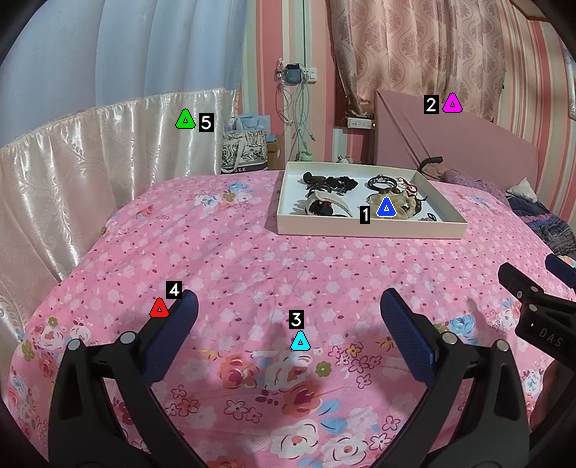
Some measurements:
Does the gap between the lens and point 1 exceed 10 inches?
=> yes
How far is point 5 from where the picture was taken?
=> 23.0 inches
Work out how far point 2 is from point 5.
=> 62.8 inches
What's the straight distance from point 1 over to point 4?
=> 14.2 inches
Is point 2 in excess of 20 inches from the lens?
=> yes
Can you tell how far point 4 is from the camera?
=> 8.3 inches
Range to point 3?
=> 7.5 inches
